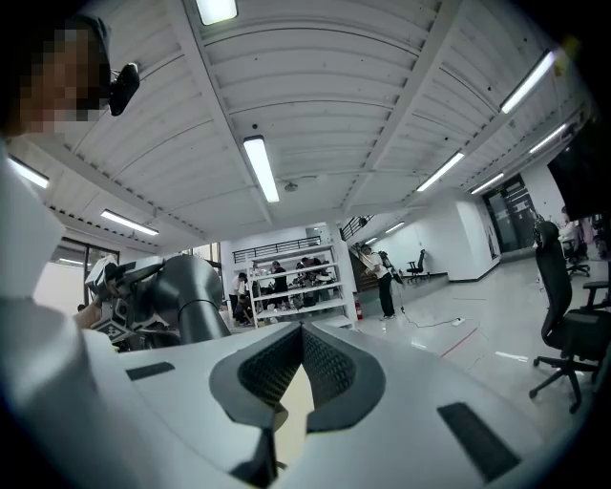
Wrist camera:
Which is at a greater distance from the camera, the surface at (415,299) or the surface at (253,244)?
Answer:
the surface at (253,244)
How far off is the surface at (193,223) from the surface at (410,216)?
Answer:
6.64 m
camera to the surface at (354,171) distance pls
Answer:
2.33 m
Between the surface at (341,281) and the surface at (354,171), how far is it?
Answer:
2.29 m
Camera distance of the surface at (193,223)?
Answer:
2.93 m
